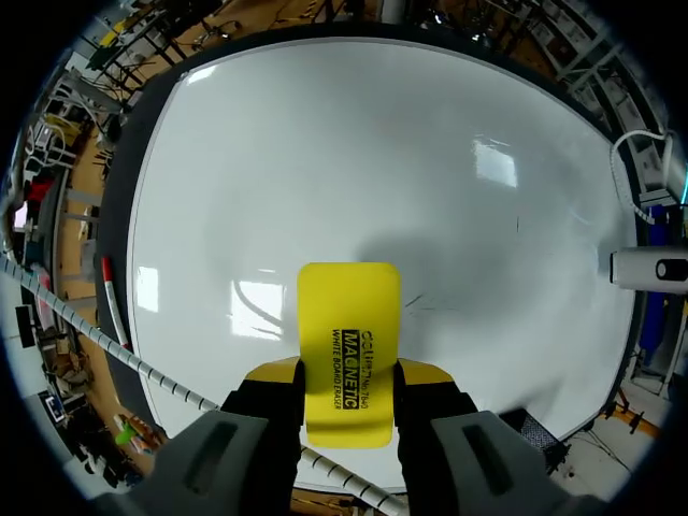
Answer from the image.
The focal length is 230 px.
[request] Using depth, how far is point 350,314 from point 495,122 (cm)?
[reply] The distance is about 24.9 cm.
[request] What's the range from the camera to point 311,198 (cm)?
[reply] It's roughly 18.1 cm from the lens.
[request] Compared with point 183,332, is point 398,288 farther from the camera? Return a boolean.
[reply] false
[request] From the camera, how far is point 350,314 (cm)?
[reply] Roughly 9.7 cm.
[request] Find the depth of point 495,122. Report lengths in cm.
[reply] Roughly 17.3 cm from the viewpoint.
